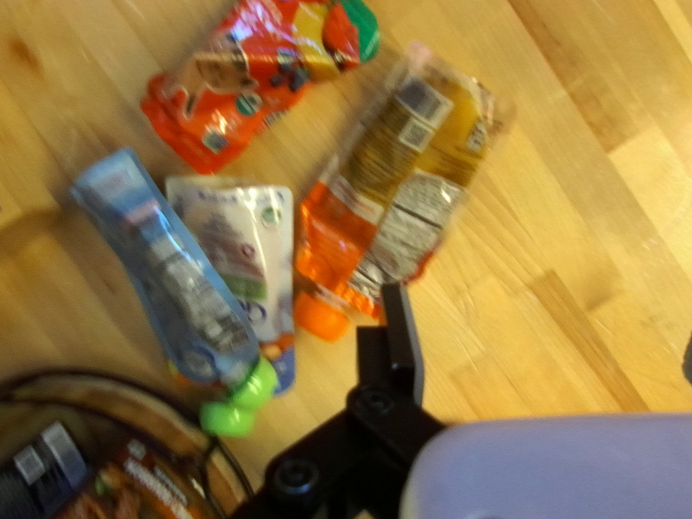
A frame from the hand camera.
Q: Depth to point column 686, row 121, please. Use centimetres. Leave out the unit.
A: 27.1
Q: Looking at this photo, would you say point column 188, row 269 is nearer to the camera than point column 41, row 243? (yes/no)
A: Yes
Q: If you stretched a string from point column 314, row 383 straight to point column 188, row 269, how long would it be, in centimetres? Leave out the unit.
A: 11.0
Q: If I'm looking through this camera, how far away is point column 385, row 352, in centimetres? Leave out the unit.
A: 12.3
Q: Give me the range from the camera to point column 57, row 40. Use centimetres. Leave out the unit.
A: 29.5
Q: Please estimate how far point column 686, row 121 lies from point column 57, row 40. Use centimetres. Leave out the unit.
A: 34.6
